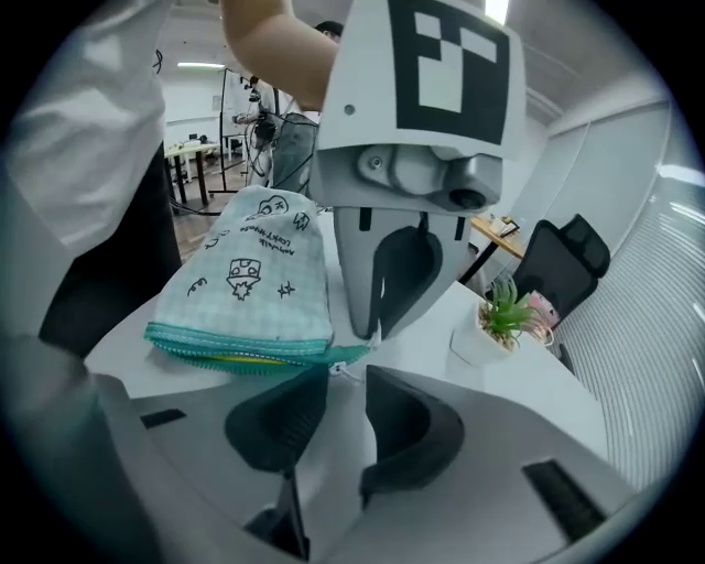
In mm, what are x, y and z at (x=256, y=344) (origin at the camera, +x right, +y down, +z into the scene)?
(-56, 37, 89)

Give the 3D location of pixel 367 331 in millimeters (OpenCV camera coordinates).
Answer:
(14, 39, 132)

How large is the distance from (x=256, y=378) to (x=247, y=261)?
80 mm

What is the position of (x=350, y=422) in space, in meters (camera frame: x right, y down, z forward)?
(0.001, 0.092, 0.090)

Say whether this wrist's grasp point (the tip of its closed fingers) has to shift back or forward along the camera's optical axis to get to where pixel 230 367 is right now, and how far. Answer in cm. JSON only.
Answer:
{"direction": "back", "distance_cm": 1.9}

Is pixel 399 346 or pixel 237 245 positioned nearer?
pixel 237 245

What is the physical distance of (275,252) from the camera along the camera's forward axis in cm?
12.0

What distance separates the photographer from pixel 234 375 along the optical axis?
0.293ft

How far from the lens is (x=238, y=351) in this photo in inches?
3.35

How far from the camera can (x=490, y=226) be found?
872 millimetres

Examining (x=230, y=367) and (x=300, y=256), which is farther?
(x=300, y=256)

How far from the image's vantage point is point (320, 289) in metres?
0.139

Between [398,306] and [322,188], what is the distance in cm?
10.4

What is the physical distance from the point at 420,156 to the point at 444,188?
2.3cm

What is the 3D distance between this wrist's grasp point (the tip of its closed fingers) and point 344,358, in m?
0.006

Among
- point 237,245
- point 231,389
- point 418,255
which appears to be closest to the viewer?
point 231,389

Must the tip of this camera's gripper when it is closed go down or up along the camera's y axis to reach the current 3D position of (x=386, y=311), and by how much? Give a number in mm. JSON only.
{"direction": "up", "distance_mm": 29}

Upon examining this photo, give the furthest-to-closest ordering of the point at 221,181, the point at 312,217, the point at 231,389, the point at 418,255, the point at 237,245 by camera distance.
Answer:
1. the point at 221,181
2. the point at 312,217
3. the point at 418,255
4. the point at 237,245
5. the point at 231,389

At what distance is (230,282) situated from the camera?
96 mm

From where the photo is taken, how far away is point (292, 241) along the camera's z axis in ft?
0.439

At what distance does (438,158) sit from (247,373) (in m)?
0.175

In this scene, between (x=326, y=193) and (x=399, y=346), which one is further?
(x=399, y=346)

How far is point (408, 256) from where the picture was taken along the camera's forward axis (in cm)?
13.4

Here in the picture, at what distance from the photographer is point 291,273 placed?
123mm

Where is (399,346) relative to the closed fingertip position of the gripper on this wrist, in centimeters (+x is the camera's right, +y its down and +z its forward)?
(5.2, 0.4, 3.5)

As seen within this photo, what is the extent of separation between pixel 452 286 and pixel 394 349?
161mm

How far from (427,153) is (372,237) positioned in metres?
0.059
